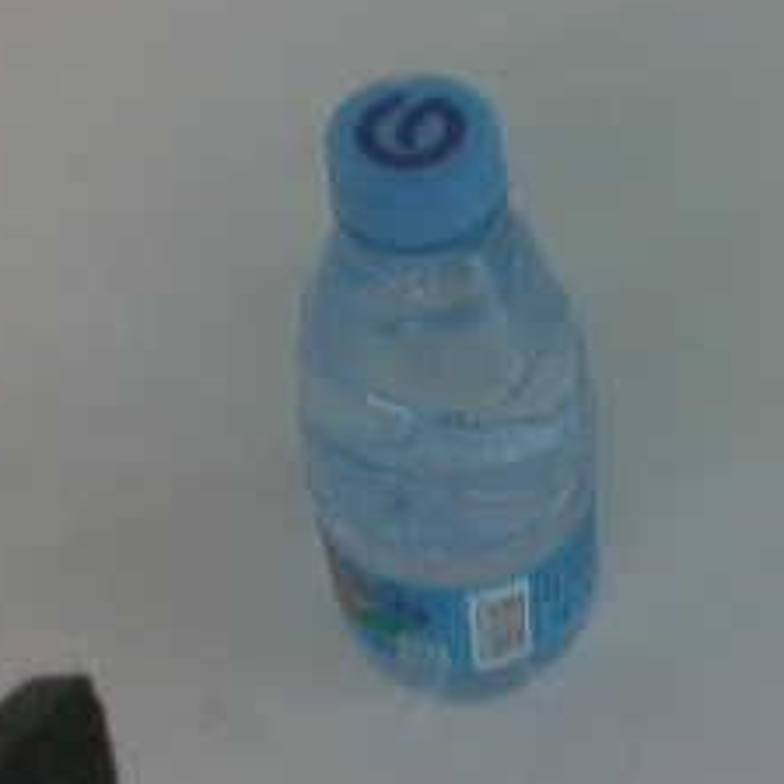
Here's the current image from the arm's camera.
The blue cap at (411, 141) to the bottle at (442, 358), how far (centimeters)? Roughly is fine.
4 cm.

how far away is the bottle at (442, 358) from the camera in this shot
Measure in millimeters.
294 mm.

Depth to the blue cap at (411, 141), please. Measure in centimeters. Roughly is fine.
28 cm.

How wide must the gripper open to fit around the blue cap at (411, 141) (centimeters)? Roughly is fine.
3 cm.

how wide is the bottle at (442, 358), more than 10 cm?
No.

